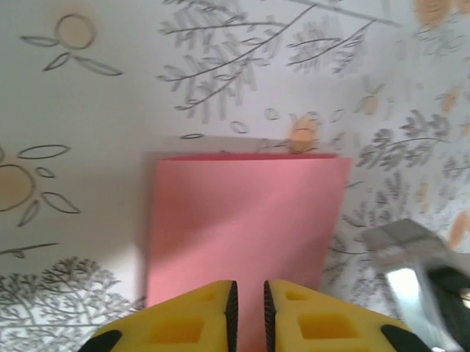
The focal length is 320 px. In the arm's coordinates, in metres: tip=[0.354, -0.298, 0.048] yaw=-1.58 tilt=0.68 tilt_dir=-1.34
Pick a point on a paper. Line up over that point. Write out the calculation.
Paper: pixel (246, 218)
Spot straight below the gripper: (198, 251)
Offset right in the picture ≈ 0.021 m
Offset up in the picture ≈ 0.007 m
Picture right, in the arm's axes = (cos(yaw), sin(yaw)) = (cos(-1.58), sin(-1.58)) = (-0.009, -1.000)
Picture up, in the arm's axes = (-sin(yaw), cos(yaw)) = (1.000, -0.009)
Move = offset right * picture right + offset up * picture up = 0.021 * (-0.009, -1.000) + 0.007 * (1.000, -0.009) = (0.007, -0.021) m
New position = tip + move = (0.354, -0.298) + (0.007, -0.021) = (0.361, -0.319) m
Distance to move = sqrt(0.007^2 + (-0.021)^2) = 0.022 m
Lined up before moving (within 0.02 m)? 0.022 >= 0.02, so no
